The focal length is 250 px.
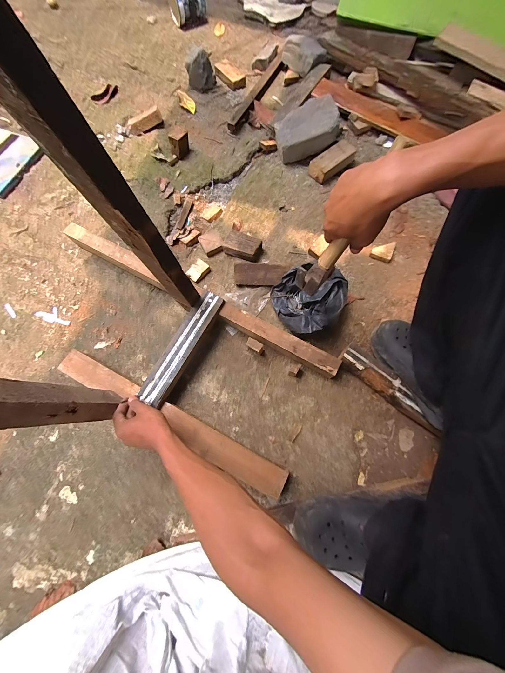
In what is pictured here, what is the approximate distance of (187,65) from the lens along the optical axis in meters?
0.869

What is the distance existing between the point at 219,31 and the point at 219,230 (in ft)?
3.195

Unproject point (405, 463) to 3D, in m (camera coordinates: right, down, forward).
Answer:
(0.340, 0.283, 0.560)

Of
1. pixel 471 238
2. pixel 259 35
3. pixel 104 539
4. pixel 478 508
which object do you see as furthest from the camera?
pixel 259 35

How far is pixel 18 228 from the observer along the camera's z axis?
0.752m

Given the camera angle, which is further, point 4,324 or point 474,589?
point 4,324

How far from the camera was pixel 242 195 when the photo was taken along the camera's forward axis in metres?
0.788

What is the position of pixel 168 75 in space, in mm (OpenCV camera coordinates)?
(-321, -999, 964)

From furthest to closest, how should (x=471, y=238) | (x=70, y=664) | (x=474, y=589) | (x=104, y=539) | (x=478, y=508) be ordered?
(x=104, y=539) → (x=70, y=664) → (x=471, y=238) → (x=478, y=508) → (x=474, y=589)

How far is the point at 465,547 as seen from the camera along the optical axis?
0.819 feet

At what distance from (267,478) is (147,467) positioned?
26.9 cm

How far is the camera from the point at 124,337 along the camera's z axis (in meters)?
0.657

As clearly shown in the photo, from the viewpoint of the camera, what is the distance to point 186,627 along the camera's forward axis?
438mm

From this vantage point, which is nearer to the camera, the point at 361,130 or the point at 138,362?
the point at 138,362

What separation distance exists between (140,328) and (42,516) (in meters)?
0.450

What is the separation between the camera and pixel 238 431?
573 millimetres

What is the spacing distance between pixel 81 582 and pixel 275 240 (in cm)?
89.7

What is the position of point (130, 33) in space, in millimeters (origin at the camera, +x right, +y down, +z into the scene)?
(-499, -1233, 1026)

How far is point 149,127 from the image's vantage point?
2.837 ft

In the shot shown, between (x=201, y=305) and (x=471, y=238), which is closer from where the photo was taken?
(x=471, y=238)

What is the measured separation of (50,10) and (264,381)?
1.827 metres

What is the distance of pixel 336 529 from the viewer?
1.452 feet

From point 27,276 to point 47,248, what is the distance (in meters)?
0.098
